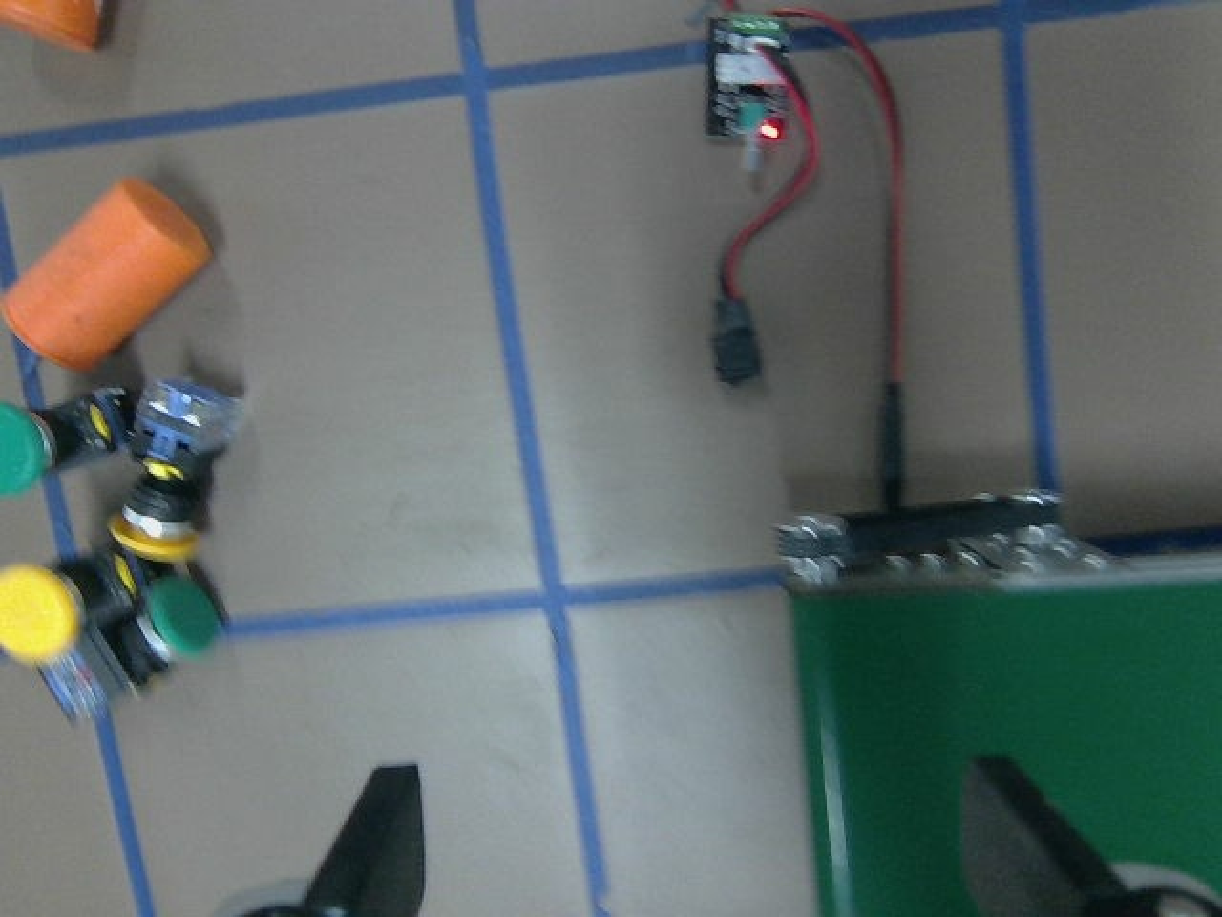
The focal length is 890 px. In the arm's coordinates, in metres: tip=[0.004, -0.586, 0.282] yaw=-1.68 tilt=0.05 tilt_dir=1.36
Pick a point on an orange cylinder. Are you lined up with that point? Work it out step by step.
Orange cylinder: at (134, 249)
Spot straight below the gripper: (671, 520)
Gap right in the picture ≈ -0.235 m
Gap up in the picture ≈ 0.130 m
Picture right, in the arm's axes = (cos(yaw), sin(yaw)) = (cos(-1.68), sin(-1.68)) = (-0.109, -0.994)
Picture up, in the arm's axes = (-sin(yaw), cos(yaw)) = (0.994, -0.109)
Move = gap right × picture right + gap up × picture up = -0.235 × (-0.109, -0.994) + 0.130 × (0.994, -0.109) = (0.155, 0.219) m
Target = tip + move = (0.004, -0.586) + (0.155, 0.219) = (0.159, -0.367) m
Length of the move = √(0.155² + 0.219²) = 0.268 m
Lined up (within 0.02 m)? 0.268 ≥ 0.02, so no
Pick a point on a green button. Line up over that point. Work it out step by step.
Green button: at (184, 616)
Spot straight below the gripper: (671, 520)
Gap right in the picture ≈ -0.236 m
Gap up in the picture ≈ -0.041 m
Picture right, in the arm's axes = (cos(yaw), sin(yaw)) = (cos(-1.68), sin(-1.68)) = (-0.109, -0.994)
Picture up, in the arm's axes = (-sin(yaw), cos(yaw)) = (0.994, -0.109)
Move = gap right × picture right + gap up × picture up = -0.236 × (-0.109, -0.994) + (-0.041) × (0.994, -0.109) = (-0.015, 0.239) m
Target = tip + move = (0.004, -0.586) + (-0.015, 0.239) = (-0.011, -0.347) m
Length of the move = √((-0.015)² + 0.239²) = 0.239 m
Already lined up (within 0.02 m)? 0.239 ≥ 0.02, so no
